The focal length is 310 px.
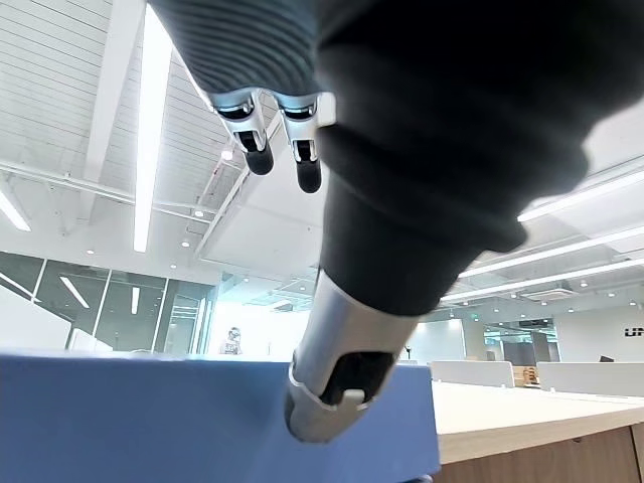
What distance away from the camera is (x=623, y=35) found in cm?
4.3

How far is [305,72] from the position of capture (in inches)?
3.08

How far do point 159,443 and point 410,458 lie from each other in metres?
0.093

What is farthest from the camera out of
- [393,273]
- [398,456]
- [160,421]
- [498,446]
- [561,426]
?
[561,426]

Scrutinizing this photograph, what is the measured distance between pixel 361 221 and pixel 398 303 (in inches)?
0.75

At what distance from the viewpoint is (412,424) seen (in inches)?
5.09

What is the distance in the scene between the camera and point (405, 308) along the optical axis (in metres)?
0.067

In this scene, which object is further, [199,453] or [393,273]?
[199,453]

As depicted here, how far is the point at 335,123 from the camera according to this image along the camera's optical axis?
0.061 meters

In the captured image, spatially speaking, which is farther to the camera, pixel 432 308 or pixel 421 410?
pixel 421 410

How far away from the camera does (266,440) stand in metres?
0.096

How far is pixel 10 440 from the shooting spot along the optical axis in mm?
69

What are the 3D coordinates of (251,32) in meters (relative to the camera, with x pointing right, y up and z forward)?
(-0.017, 0.049, 0.068)

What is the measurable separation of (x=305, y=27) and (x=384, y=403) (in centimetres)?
12.3

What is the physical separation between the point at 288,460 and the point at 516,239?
91mm

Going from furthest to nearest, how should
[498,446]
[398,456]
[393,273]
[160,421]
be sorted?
[498,446], [398,456], [160,421], [393,273]

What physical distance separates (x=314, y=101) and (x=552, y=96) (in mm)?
98

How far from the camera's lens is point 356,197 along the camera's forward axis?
61 mm

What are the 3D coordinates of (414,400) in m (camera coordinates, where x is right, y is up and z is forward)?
(0.036, -0.060, 0.133)

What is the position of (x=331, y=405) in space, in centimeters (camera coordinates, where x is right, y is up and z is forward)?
(0.1, -3.7, 8.0)

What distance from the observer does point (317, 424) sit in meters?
0.086

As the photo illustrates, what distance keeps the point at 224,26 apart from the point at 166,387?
9.0 cm

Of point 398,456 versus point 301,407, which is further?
point 398,456
